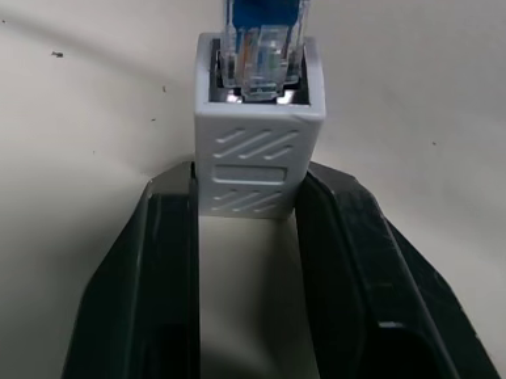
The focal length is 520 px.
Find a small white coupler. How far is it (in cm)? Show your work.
Location: (254, 144)
Edges: (194, 124), (320, 128)
Apparent size = √((320 − 194)² + (128 − 124)²) = 126 px
Actual size ≈ 1.9 cm
Depth = focal length × actual size / apparent size = 520 × 1.9 / 126 = 7.8 cm
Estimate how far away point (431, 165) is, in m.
0.112
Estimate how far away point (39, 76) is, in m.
0.125
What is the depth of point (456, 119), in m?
0.121
